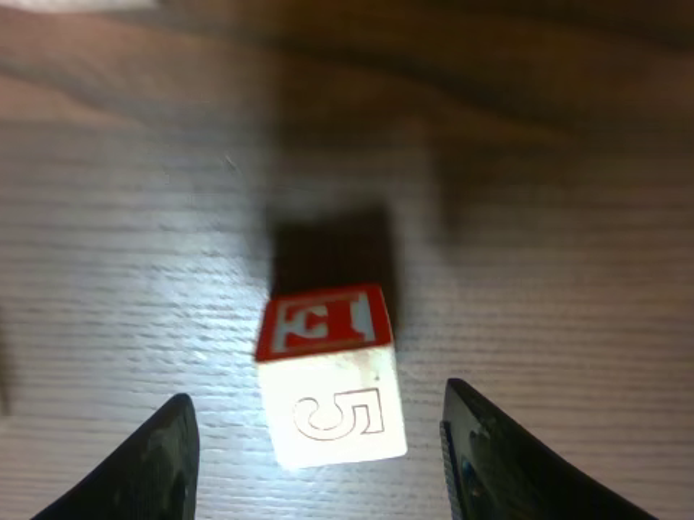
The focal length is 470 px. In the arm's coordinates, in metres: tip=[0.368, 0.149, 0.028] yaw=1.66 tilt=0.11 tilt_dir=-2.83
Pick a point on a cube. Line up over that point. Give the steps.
Cube: at (330, 379)
Going straight down, the gripper lands at: (307, 413)
Offset right in the image ≈ 0.005 m
Offset up in the image ≈ 0.009 m
Image right, in the arm's axes = (cos(yaw), sin(yaw)) = (cos(1.66), sin(1.66)) = (-0.089, 0.996)
Image up, in the arm's axes = (-sin(yaw), cos(yaw)) = (-0.996, -0.089)
Move = offset right × image right + offset up × image up = 0.005 × (-0.089, 0.996) + 0.009 × (-0.996, -0.089) = (-0.009, 0.004) m
New position = tip + move = (0.368, 0.149) + (-0.009, 0.004) = (0.359, 0.153) m
Length of the move = √((-0.009)² + 0.004²) = 0.010 m
Lined up before moving (within 0.02 m)? 0.010 < 0.02, so yes
